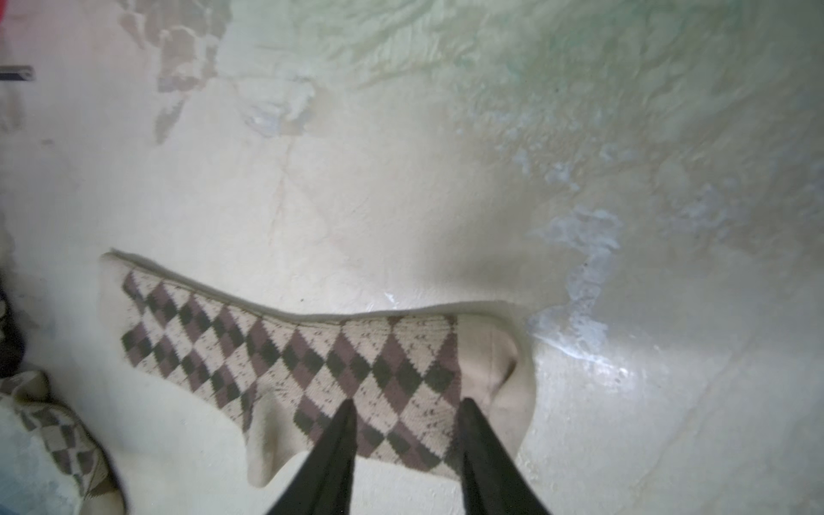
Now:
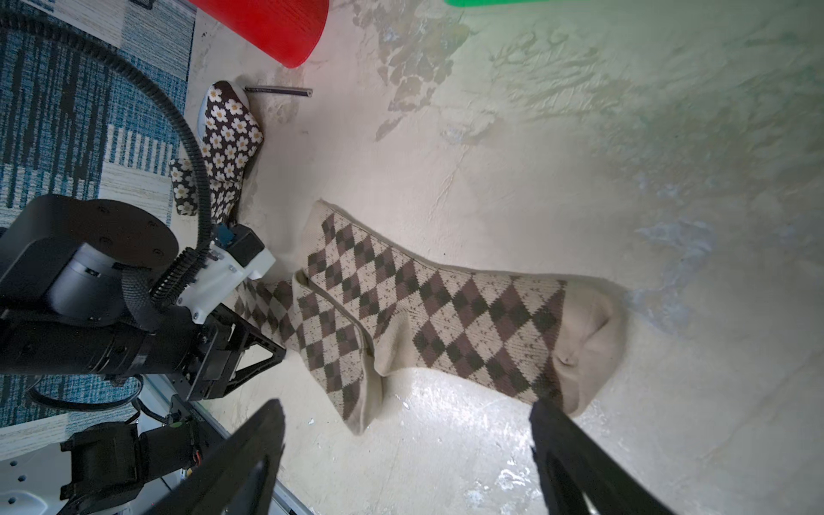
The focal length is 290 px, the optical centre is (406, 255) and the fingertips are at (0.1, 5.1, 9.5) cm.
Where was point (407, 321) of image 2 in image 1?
[277, 403]
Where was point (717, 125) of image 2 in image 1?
[604, 67]
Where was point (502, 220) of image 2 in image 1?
[362, 242]
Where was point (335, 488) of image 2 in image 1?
out of view
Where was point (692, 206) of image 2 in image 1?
[588, 190]
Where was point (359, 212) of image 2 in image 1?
[170, 258]
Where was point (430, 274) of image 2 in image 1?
[288, 334]
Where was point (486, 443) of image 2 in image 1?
out of view
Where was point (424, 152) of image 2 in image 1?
[231, 153]
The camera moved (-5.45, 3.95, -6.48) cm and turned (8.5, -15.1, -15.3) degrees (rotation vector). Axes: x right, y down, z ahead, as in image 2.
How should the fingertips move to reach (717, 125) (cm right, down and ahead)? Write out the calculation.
Match in image 1: (604, 67)
Lens distortion: small
With the camera's turn undone = (604, 67) rotated by (-8.5, 15.1, 15.3) degrees = (771, 160)
Parallax in x = 771 - 717 = 54 px
Pixels from centre = 771 - 406 = 365 px
Depth = (focal length * move right - pixels from centre * move ahead) / parallax = (290 * (-5.45) - 365 * (-6.48)) / 54 = (-1580.5 - (-2365.2)) / 54 = 784.7 / 54 = 14.5 cm
Right of the camera ≈ 15.6 cm
Down from the camera ≈ -6.1 cm
Offset = (right, down, depth) - fingertips = (15.6, -6.1, 14.5) - (0.1, 5.1, 9.5) = (15.5, -11.2, 5.0) cm
Between the fingers? no
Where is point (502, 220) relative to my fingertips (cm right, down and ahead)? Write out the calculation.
Match in image 1: (362, 242)
Lens distortion: small
With the camera's turn undone = (362, 242) rotated by (-8.5, 15.1, 15.3) degrees = (437, 284)
Parallax in x = 437 - 502 = -65 px
Pixels from centre = 437 - 406 = 31 px
Depth = (focal length * move right - pixels from centre * move ahead) / parallax = (290 * (-5.45) - 31 * (-6.48)) / (-65) = (-1580.5 - (-200.88)) / (-65) = -1379.62 / (-65) = 21.2 cm
Right of the camera ≈ 7.0 cm
Down from the camera ≈ -2.4 cm
Offset = (right, down, depth) - fingertips = (7.0, -2.4, 21.2) - (0.1, 5.1, 9.5) = (6.9, -7.5, 11.7) cm
Between the fingers? no
